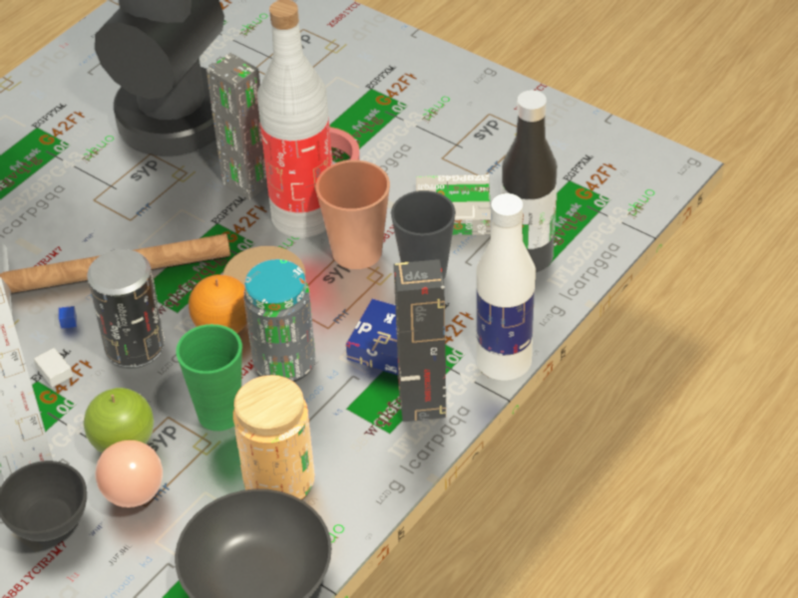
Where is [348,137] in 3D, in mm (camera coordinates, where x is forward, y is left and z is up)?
(2084, 61, 195)

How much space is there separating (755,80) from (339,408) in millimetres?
1878

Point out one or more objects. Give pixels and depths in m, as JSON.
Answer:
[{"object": "cup", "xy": [357, 225], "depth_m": 1.902}, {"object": "bowl", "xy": [253, 547], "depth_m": 1.702}]

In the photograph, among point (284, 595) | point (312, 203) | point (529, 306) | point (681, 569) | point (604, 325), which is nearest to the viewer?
point (284, 595)

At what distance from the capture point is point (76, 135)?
2138mm

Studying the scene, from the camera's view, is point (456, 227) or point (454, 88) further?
point (454, 88)

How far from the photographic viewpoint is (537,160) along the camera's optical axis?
72.43 inches

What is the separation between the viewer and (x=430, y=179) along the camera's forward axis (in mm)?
2025

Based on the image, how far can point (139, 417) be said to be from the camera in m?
1.755

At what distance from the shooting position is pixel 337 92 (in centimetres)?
217.9

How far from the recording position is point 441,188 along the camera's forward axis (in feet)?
6.608

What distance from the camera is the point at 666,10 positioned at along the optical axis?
3.608 m

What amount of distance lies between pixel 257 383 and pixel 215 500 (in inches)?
4.90

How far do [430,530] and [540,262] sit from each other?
885 millimetres

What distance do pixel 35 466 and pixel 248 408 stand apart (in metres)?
0.243

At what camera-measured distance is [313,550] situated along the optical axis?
1681mm

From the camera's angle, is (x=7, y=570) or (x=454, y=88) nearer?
(x=7, y=570)

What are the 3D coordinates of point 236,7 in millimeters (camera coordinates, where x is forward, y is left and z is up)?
(2305, 216, 389)
